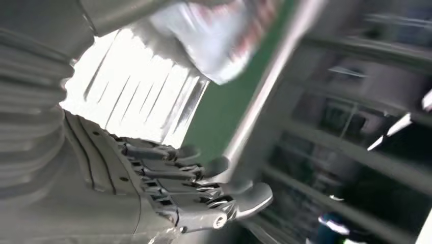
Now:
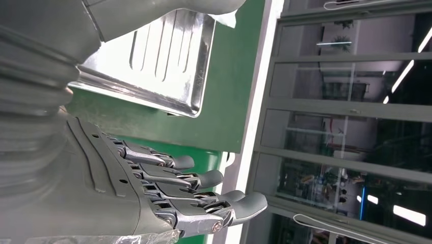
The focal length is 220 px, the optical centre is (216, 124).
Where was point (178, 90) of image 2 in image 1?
[157, 135]
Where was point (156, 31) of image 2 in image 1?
[148, 85]
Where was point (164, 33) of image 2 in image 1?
[155, 86]
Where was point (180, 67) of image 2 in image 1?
[165, 115]
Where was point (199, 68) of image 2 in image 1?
[184, 115]
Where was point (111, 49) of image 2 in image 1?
[96, 105]
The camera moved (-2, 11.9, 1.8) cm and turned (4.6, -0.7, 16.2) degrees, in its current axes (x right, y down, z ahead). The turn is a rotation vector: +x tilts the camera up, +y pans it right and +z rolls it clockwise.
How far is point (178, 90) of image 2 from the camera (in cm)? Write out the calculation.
Same point in image 1: (157, 135)
Lens distortion: small
With the camera's turn undone = (157, 135) rotated by (-4.6, 0.7, -16.2) degrees = (167, 168)
Shift in y = 168 - 90 = 78 px
Pixels from centre = 168 - 124 = 44 px
Depth = (focal length * move down - pixels from centre * move ahead) / shift = (220 * 11.9 - 44 * 1.8) / 78 = (2618 - 79.2) / 78 = 2538.8 / 78 = 32.5 cm
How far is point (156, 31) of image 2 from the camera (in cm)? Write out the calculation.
Same point in image 1: (148, 85)
Lens distortion: small
With the camera's turn undone = (148, 85) rotated by (-4.6, 0.7, -16.2) degrees = (146, 123)
Shift in y = 123 - 31 = 92 px
Pixels from centre = 123 - 124 = -1 px
Depth = (focal length * move down - pixels from centre * move ahead) / shift = (220 * 11.9 - (-1) * 1.8) / 92 = (2618 - (-1.8)) / 92 = 2619.8 / 92 = 28.5 cm
